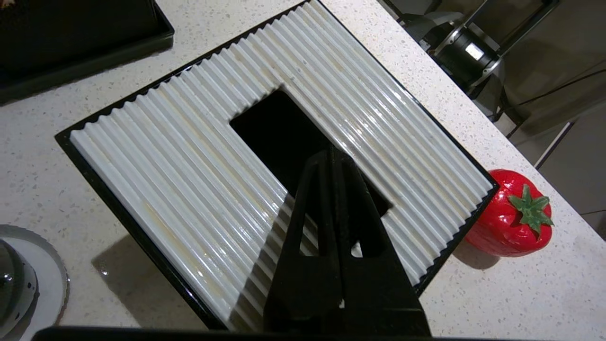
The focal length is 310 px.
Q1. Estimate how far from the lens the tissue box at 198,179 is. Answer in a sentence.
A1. Looking through the camera, the tissue box at 198,179 is about 11.2 centimeters away.

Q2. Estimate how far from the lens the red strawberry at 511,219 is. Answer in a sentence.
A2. Looking through the camera, the red strawberry at 511,219 is about 24.6 centimeters away.

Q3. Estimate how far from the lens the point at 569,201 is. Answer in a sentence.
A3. Looking through the camera, the point at 569,201 is about 63.1 centimeters away.

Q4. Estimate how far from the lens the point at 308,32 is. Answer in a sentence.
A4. Looking through the camera, the point at 308,32 is about 14.4 centimeters away.

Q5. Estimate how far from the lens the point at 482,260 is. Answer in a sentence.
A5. Looking through the camera, the point at 482,260 is about 29.6 centimeters away.

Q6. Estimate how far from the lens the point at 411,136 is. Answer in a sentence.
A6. Looking through the camera, the point at 411,136 is about 13.7 centimeters away.

